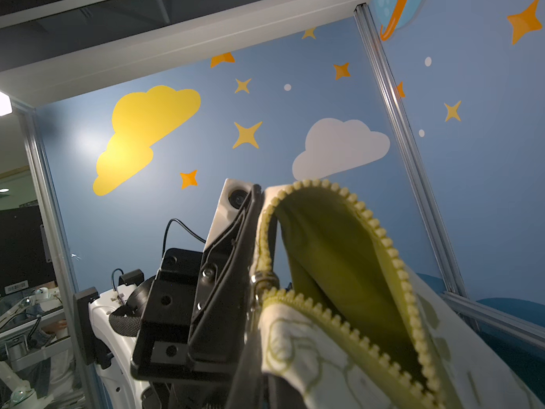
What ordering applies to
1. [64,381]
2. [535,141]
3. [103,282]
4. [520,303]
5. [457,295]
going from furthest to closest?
1. [64,381]
2. [457,295]
3. [103,282]
4. [520,303]
5. [535,141]

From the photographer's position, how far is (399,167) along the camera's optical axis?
83.5 centimetres

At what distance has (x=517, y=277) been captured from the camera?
631 millimetres

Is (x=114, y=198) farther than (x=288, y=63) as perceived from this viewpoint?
No

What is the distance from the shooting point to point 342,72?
0.828m

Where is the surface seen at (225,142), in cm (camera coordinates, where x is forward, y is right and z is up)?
(77.9, -14.3, 17.5)

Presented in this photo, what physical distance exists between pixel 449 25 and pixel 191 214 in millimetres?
764

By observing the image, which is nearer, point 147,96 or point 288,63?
point 147,96

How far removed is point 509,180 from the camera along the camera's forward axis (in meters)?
0.575

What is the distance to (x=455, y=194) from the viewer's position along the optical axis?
0.724 m

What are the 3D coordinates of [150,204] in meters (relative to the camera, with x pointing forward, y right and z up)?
(0.747, -0.353, 0.003)

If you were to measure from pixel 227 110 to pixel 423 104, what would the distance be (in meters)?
0.548

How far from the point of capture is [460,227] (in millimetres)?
742

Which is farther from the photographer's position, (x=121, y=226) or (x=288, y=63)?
(x=288, y=63)

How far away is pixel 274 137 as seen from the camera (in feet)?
2.614

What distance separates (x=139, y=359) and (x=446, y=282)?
913 mm

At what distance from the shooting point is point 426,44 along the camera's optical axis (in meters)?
0.661

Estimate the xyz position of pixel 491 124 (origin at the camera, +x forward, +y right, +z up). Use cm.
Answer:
(57.3, 45.8, 15.9)

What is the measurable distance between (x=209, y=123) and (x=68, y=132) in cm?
40.8

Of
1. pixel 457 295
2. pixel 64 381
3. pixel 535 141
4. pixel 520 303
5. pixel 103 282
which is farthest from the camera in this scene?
pixel 64 381

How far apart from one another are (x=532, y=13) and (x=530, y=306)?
55.5 centimetres

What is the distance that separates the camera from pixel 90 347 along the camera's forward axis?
0.370 meters

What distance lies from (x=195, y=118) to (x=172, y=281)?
0.698 metres
